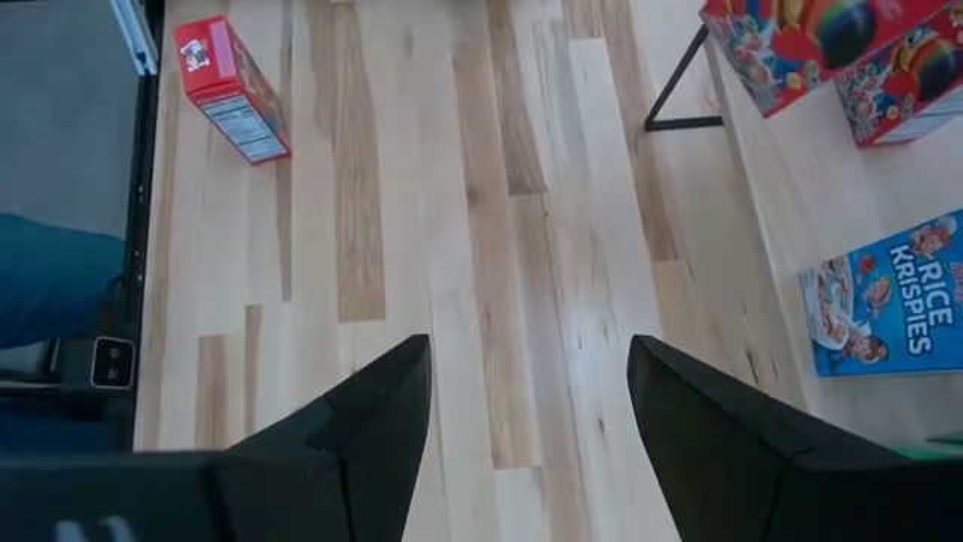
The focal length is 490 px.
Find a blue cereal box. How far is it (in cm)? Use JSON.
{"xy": [884, 292], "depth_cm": 26.2}
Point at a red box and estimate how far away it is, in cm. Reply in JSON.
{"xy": [900, 91], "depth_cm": 32.0}
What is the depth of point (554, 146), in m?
0.519
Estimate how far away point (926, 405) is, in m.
0.310
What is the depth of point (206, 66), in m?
0.393
